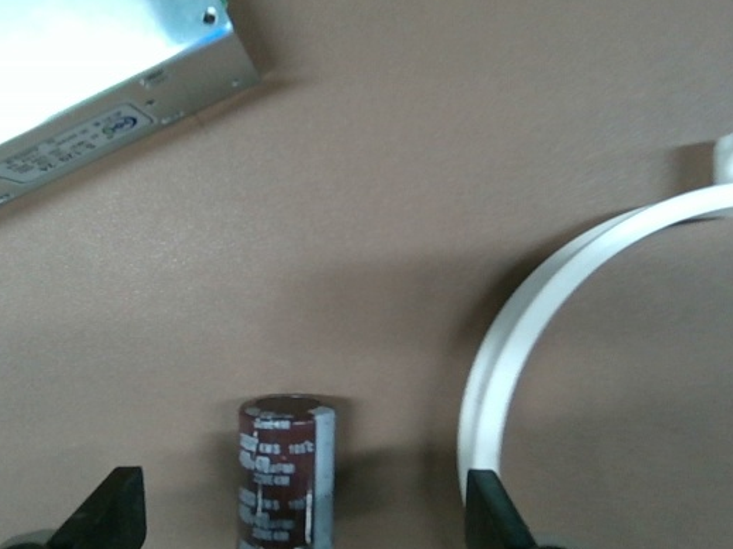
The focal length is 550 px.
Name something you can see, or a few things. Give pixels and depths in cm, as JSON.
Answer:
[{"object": "brown electrolytic capacitor", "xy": [285, 481], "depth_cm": 15.4}]

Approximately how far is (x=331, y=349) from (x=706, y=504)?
5.28 inches

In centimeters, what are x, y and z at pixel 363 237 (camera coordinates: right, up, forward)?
(-0.1, 1.2, 18.0)

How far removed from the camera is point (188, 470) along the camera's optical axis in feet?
0.592

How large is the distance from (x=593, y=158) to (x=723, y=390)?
8.7cm

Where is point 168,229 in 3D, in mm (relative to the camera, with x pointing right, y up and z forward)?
(-66, 15, 179)

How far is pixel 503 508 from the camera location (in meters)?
0.126

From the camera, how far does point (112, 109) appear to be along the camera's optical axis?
0.494 feet

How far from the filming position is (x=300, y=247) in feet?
0.591

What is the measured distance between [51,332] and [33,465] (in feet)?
0.153

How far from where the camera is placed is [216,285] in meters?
0.180

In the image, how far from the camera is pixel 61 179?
0.585 feet

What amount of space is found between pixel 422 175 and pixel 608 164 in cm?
6.0

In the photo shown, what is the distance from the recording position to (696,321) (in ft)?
0.597

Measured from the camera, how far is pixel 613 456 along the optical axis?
7.16 inches
